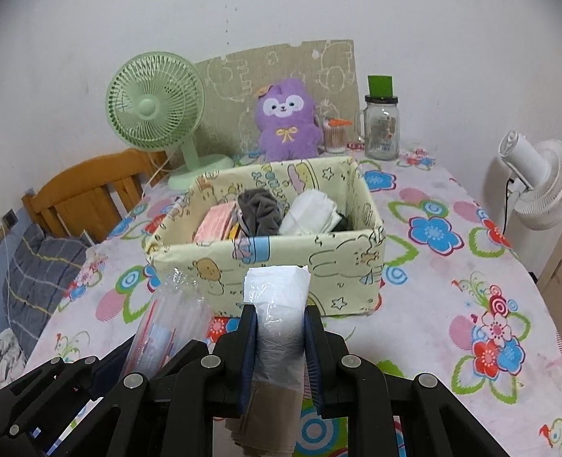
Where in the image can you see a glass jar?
(382, 133)

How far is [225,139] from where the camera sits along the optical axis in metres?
0.659

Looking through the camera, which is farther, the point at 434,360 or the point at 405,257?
the point at 405,257

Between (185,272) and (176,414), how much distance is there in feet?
0.499

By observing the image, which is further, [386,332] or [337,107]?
[337,107]

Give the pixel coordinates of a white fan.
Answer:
[544, 181]

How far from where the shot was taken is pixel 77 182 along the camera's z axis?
71.6 cm

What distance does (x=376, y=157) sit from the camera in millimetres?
508

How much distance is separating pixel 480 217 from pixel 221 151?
2.095 feet

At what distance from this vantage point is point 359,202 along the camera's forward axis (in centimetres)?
22.3

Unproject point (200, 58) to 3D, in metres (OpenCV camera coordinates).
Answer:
(-0.204, -0.446, 0.524)

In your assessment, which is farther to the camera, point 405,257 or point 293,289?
point 405,257

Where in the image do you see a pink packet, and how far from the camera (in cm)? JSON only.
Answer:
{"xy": [216, 222], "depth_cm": 27.0}

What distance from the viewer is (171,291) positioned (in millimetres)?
121

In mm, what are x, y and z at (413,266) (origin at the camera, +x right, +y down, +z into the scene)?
(151, 40, 257)

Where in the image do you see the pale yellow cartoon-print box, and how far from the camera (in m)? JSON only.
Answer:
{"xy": [322, 263], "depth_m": 0.180}

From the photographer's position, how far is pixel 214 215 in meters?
0.283

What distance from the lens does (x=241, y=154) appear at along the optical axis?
0.666 meters

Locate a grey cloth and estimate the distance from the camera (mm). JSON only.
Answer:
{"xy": [259, 211], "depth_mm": 264}

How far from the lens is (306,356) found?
0.096 meters

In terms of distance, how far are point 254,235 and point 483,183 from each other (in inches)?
31.22

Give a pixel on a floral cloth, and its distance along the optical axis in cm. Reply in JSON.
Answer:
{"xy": [466, 280], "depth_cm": 22.2}

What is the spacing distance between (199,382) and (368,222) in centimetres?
16.3
